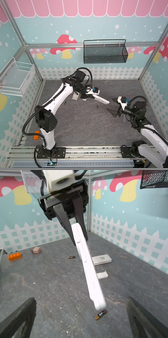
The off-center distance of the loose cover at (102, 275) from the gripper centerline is 10.3 cm to the right.
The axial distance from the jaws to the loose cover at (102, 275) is 28.1 cm.
